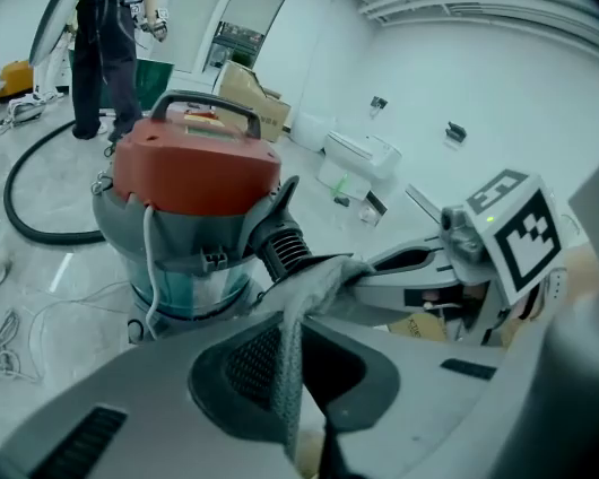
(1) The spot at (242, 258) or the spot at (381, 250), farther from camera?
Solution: From the camera's viewpoint, the farther of the spot at (242, 258) and the spot at (381, 250) is the spot at (381, 250).
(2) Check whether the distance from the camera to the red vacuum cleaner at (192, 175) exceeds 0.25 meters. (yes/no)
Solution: No.
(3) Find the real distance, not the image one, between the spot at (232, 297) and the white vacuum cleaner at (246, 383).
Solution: I can't tell, because I don't see any white vacuum cleaner.
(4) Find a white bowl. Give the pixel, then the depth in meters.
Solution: I'd need a view that shows the white bowl, and this one doesn't.
